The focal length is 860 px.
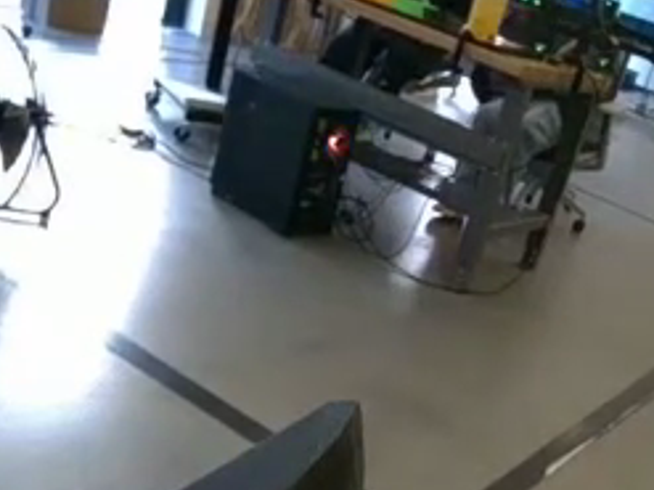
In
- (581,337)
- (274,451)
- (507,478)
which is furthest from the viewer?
(581,337)

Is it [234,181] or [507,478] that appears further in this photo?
[234,181]

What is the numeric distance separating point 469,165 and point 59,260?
1.13 meters

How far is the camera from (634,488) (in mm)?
1597

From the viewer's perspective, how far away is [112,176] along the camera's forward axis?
8.603 feet

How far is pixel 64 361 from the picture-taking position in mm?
1685

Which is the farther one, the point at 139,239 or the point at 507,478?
the point at 139,239

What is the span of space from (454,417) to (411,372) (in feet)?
0.56

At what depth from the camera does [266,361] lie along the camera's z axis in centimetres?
181.3

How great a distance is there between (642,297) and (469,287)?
1.921 feet

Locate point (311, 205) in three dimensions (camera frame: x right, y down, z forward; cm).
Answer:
(-3.5, -11.3, 256.6)

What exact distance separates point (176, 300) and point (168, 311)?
6.0 cm

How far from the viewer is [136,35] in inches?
167.77

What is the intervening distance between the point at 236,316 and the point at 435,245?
0.87 m

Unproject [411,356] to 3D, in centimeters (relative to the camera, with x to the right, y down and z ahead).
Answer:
(19.7, 25.6, 196.4)

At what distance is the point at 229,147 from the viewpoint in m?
2.72

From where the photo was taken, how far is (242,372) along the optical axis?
1754mm

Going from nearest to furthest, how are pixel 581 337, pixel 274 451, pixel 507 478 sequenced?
pixel 274 451 → pixel 507 478 → pixel 581 337

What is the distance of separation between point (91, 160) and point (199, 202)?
1.234 feet

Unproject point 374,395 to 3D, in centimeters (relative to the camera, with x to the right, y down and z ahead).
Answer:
(10.2, 31.3, 177.9)

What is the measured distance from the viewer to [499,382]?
1.92 metres

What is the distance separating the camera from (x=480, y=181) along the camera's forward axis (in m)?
2.47
